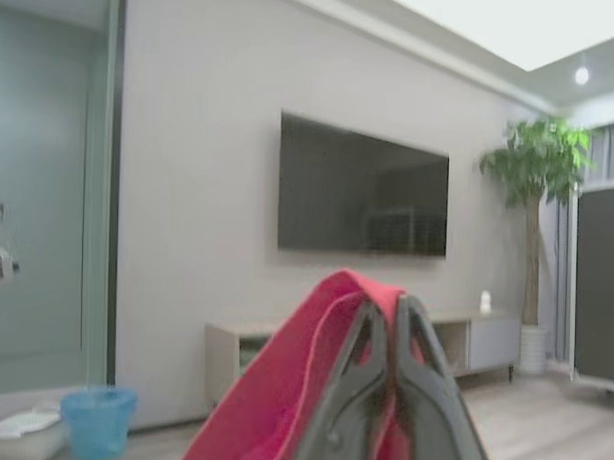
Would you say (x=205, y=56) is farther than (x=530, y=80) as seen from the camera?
No

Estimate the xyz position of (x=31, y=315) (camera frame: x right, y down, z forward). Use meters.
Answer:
(-1.673, 0.540, 2.935)

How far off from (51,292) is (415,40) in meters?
2.816

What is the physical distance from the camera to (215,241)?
223.8cm

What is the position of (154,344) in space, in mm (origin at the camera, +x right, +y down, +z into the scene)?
(-683, 526, 2087)

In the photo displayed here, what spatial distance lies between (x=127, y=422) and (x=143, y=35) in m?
1.678

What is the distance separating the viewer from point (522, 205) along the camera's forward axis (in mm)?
3315

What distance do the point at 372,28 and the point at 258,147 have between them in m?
1.093

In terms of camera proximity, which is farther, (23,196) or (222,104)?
(23,196)

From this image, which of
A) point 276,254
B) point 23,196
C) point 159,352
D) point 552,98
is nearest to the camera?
point 159,352

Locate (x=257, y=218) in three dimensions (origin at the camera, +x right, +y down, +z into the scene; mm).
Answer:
(-245, -51, 2333)

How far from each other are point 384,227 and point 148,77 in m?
1.387

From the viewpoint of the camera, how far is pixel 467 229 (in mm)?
3019

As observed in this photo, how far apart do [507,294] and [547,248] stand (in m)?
0.680

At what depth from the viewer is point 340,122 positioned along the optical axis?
2.595 meters

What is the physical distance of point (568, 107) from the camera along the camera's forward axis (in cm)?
350.9

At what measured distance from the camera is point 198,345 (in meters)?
2.167

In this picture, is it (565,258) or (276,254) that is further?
(565,258)

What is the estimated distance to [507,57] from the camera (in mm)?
2746

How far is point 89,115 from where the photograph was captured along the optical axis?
125.82 inches

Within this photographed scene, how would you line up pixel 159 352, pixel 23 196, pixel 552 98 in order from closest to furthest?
pixel 159 352, pixel 23 196, pixel 552 98

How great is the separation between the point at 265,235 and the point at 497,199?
6.154 ft

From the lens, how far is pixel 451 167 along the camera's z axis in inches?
117.14
